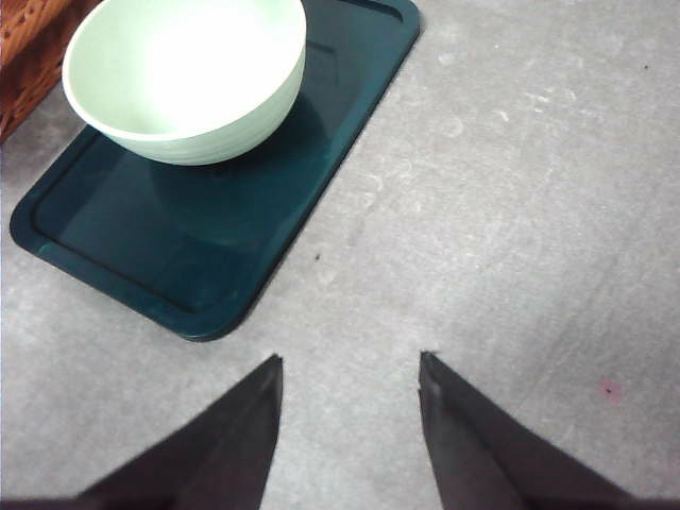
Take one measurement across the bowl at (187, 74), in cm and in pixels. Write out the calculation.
Actual span ≈ 12.0 cm
Edges: (62, 82), (301, 82)
Span in pixels = 301 - 62 = 239 px
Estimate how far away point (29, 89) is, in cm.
32.1
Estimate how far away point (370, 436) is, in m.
0.228
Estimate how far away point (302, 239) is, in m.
0.274
